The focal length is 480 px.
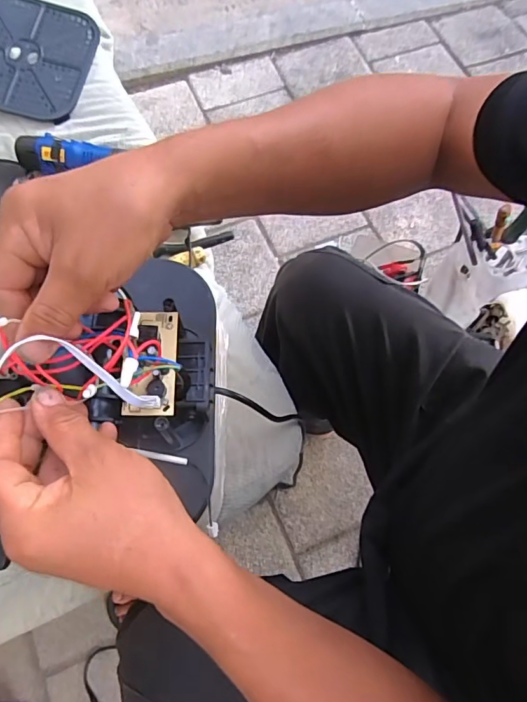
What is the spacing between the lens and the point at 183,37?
135.5 cm

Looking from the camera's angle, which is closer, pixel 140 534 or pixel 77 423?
pixel 140 534

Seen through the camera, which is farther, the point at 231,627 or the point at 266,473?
the point at 266,473

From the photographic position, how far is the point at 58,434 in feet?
0.896

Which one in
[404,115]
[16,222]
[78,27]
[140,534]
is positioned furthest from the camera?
[78,27]

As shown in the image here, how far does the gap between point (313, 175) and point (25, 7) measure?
2.508 ft

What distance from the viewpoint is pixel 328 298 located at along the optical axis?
55.2 cm

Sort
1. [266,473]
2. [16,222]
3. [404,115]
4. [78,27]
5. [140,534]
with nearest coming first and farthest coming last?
1. [140,534]
2. [16,222]
3. [404,115]
4. [266,473]
5. [78,27]

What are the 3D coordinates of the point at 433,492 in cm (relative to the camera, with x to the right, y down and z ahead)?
(14.4, 12.1, 41.0)

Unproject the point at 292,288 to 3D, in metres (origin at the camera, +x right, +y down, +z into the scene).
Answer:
(0.032, -0.071, 0.564)

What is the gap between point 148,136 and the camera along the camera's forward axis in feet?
2.552

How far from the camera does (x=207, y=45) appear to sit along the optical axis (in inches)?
53.46

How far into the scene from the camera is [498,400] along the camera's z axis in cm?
36.8

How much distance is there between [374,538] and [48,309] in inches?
15.92

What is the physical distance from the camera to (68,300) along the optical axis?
0.272 metres

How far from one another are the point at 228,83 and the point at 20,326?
1.279m

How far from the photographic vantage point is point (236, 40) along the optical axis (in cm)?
137.4

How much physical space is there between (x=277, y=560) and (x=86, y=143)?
0.791 metres

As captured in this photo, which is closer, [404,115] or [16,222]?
[16,222]

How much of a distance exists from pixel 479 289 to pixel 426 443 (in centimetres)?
40.0

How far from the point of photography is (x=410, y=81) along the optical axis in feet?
1.181

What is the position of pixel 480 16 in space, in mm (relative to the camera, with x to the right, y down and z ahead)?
(635, -983, 1536)

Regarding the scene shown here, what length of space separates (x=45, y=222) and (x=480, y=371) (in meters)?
0.446
